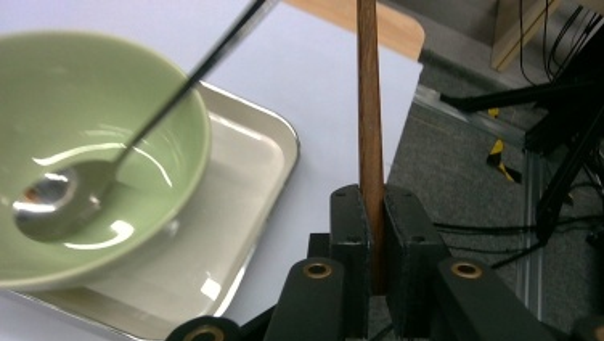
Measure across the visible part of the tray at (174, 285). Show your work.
Physical size ≈ 14.9 cm
Opposite edges: (101, 326), (281, 118)
Apparent size = √((281 − 101)² + (326 − 118)²) = 275 px
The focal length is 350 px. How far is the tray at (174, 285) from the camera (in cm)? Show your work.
Distance from the camera = focal length × physical size ÷ apparent size = 350 × 14.9 ÷ 275 = 19.0 cm
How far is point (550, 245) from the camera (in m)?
1.046
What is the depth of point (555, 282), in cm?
99.0
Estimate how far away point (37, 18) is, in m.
0.243
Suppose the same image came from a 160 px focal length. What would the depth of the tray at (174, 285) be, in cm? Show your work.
Distance from the camera = focal length × physical size ÷ apparent size = 160 × 14.9 ÷ 275 = 8.7 cm
